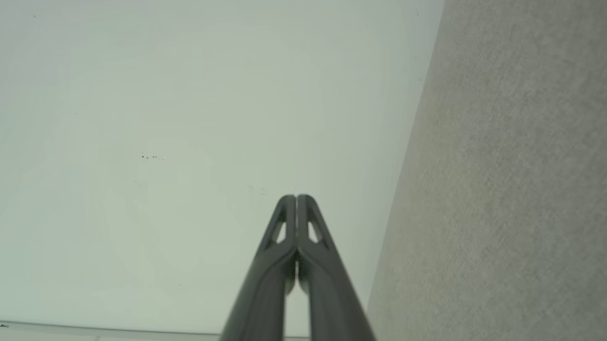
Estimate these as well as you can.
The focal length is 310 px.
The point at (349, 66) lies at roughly 554 millimeters from the camera.
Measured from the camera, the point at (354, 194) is 706 millimeters away.
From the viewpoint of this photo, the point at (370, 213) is 737 millimeters away.
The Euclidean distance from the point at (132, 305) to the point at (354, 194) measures 712 millimeters.
